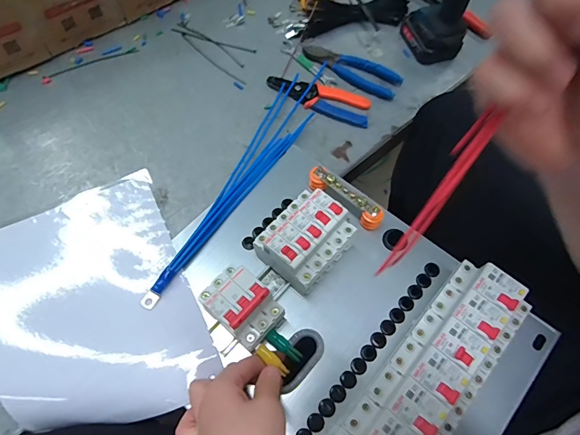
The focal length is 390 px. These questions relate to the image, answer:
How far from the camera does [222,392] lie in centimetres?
32.9

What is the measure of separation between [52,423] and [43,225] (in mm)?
222

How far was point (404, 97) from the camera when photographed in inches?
24.16

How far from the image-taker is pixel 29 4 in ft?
1.730

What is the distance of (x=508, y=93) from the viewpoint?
8.24 inches

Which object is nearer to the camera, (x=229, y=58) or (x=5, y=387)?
(x=5, y=387)

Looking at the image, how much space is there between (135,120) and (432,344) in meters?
0.490

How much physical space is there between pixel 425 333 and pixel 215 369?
0.221m

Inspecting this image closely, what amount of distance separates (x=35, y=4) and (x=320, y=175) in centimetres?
46.0

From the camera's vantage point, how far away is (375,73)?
62.4cm

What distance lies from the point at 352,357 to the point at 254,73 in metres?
0.448

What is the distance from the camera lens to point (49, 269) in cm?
43.1

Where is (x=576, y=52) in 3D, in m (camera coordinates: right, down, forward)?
(0.144, -0.083, 0.197)

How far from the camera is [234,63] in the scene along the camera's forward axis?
2.053 ft

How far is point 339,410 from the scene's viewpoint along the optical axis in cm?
39.2

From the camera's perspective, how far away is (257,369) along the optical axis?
1.223 feet

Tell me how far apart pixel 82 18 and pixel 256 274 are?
0.484 meters

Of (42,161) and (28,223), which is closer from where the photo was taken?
(28,223)

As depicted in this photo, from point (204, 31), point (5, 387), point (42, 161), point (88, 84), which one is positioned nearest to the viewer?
point (5, 387)

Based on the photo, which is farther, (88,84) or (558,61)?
(88,84)

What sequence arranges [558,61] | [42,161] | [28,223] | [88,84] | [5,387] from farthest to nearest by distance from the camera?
[88,84], [42,161], [28,223], [5,387], [558,61]

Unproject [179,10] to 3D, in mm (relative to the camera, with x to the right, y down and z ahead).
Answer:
(-190, -355, 668)

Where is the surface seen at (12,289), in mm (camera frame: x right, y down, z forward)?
(-305, 80, 418)
